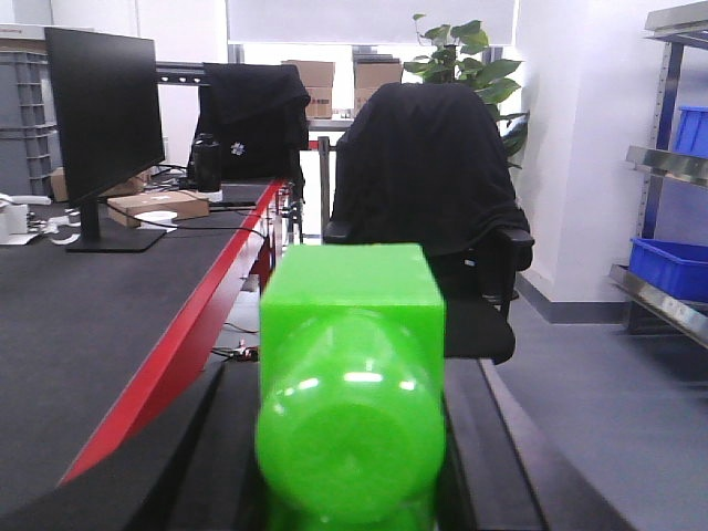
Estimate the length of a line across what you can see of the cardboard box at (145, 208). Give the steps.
True span ≈ 25.6 cm
Endpoints: (110, 214), (207, 199)
Span in pixels = √((207 − 110)² + (214 − 199)²) = 98 px
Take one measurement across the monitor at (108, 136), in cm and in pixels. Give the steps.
True span ≈ 46.9 cm
Endpoints: (99, 33), (119, 251)
Span in pixels = √((119 − 99)² + (251 − 33)²) = 219 px
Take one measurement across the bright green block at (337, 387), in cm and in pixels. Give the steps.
True span ≈ 2.8 cm
Endpoints: (261, 387), (441, 387)
Span in pixels = 441 − 261 = 180 px
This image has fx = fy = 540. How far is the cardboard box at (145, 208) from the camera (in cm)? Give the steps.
Distance = focal length × true span ÷ span in pixels = 540 × 25.6 ÷ 98 = 141.1 cm
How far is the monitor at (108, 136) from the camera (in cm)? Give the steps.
Distance = focal length × true span ÷ span in pixels = 540 × 46.9 ÷ 219 = 115.6 cm
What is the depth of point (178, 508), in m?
0.077
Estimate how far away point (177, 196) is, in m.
1.567
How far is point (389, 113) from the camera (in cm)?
191.5
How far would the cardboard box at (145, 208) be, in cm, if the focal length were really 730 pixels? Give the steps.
Distance = focal length × true span ÷ span in pixels = 730 × 25.6 ÷ 98 = 190.7 cm
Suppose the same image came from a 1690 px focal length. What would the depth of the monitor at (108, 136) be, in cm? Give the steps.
Distance = focal length × true span ÷ span in pixels = 1690 × 46.9 ÷ 219 = 361.9 cm
